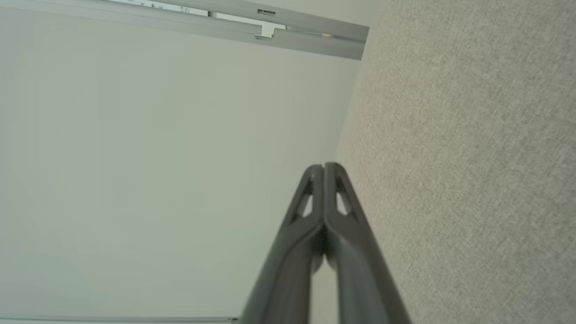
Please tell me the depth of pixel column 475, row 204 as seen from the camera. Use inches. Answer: The distance from the camera to pixel column 475, row 204 is 7.4 inches.
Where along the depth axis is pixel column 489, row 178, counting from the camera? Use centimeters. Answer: The range from the camera to pixel column 489, row 178 is 18.1 centimeters.
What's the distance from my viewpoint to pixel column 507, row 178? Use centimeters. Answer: The estimated depth of pixel column 507, row 178 from the camera is 16.7 centimeters.
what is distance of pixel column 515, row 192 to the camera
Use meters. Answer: From where the picture was taken, pixel column 515, row 192 is about 0.162 meters away.
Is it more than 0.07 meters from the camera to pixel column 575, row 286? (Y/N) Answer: Y.
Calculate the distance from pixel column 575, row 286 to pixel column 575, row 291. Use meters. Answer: Between pixel column 575, row 286 and pixel column 575, row 291, the distance is 0.002 meters.
